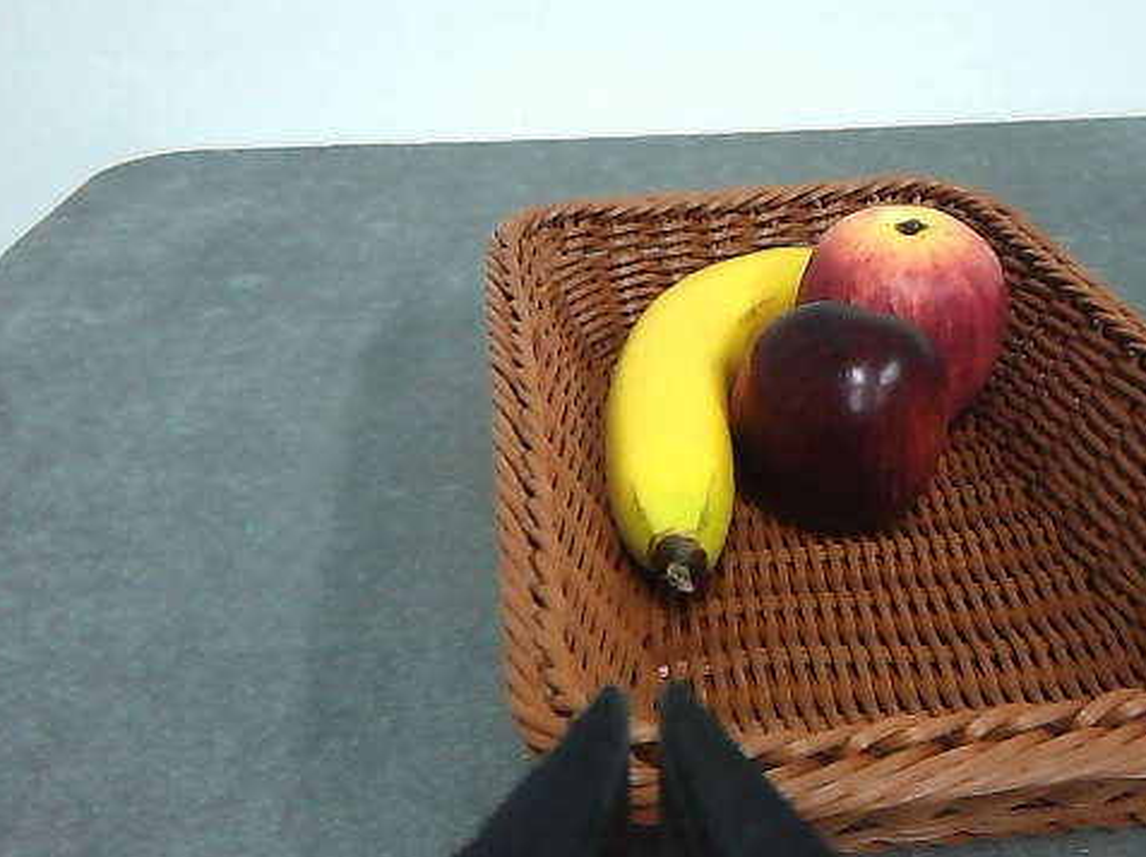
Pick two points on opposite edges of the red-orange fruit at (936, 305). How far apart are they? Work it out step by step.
True size: about 6.8 cm
Edge pixels: (834, 224), (998, 354)
Size in pixels = sqrt((998 - 834)^2 + (354 - 224)^2) = 209 px
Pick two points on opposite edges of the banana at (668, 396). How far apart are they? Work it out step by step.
True size: about 3.9 cm
Edge pixels: (610, 379), (728, 414)
Size in pixels = sqrt((728 - 610)^2 + (414 - 379)^2) = 123 px
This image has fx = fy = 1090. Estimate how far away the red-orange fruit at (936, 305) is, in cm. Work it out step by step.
Distance = focal length * true size / size in pixels = 1090 * 6.8 / 209 = 35.5 cm
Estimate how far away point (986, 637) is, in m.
0.289
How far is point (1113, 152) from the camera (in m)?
0.661
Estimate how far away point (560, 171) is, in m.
0.654
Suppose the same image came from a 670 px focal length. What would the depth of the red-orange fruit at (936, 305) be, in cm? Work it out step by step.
Distance = focal length * true size / size in pixels = 670 * 6.8 / 209 = 21.8 cm
